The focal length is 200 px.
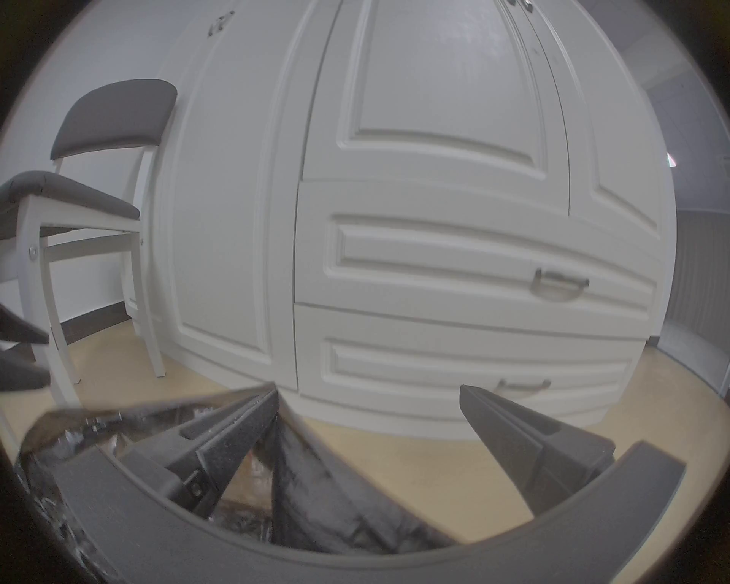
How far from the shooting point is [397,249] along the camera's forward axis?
0.251m

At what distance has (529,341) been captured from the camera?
0.246 m

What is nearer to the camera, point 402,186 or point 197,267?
point 402,186

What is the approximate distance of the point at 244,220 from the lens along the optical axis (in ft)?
0.916

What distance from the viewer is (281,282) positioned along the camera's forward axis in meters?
0.292

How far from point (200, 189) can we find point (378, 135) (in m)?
0.340

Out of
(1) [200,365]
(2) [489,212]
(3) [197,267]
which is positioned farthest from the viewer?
(1) [200,365]

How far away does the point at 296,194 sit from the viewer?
0.258 m

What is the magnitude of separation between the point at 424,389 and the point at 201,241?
0.484 meters

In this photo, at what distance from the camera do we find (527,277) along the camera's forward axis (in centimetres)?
22.7

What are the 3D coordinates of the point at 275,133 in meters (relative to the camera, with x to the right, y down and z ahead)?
(-0.139, -0.247, 0.239)

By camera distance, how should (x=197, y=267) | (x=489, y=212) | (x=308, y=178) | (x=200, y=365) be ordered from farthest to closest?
(x=200, y=365)
(x=197, y=267)
(x=308, y=178)
(x=489, y=212)

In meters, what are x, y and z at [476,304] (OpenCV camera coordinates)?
(0.153, 0.017, 0.249)

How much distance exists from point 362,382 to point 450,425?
0.193 m

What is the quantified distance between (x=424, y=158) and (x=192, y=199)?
426 mm

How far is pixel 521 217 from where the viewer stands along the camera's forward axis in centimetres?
21.1

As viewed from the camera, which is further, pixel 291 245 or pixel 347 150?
pixel 291 245

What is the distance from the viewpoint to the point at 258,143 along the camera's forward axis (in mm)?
246

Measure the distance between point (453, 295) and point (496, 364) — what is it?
0.463 ft

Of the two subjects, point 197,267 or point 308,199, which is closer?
point 308,199

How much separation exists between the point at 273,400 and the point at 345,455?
0.319m

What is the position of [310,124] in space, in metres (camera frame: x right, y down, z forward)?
(-0.080, -0.246, 0.229)

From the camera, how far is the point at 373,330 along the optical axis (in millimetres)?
284
